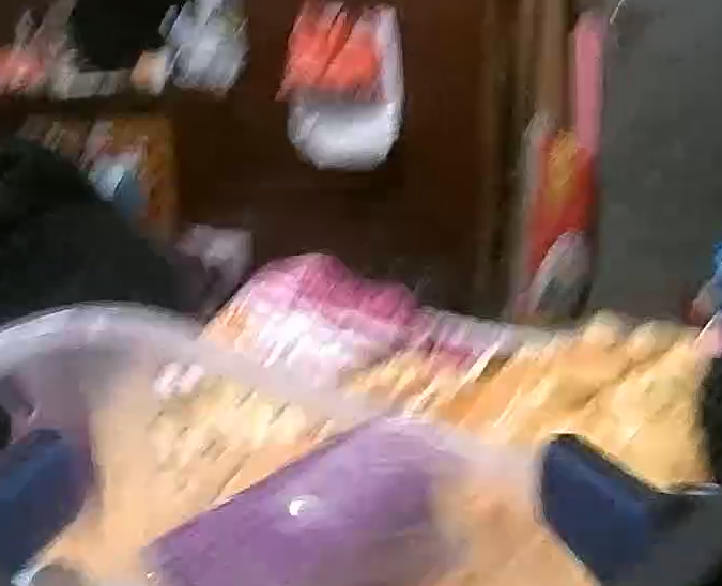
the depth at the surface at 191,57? 256.9cm
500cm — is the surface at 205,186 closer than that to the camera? Yes
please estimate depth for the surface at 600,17 232.6cm
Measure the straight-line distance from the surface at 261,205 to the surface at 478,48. 86.3cm
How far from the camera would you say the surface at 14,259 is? 118.3cm
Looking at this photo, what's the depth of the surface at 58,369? 30.7cm
